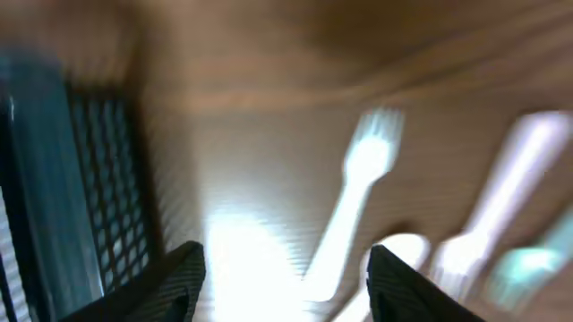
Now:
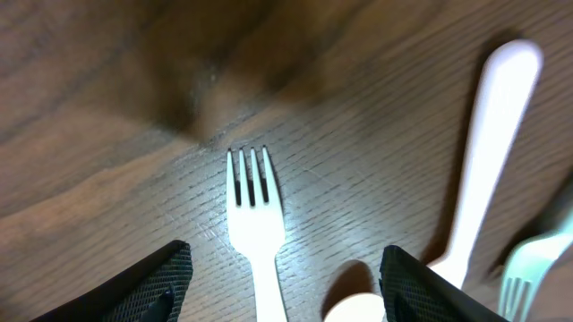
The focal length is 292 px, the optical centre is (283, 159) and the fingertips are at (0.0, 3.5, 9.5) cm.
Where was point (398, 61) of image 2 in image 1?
[477, 97]
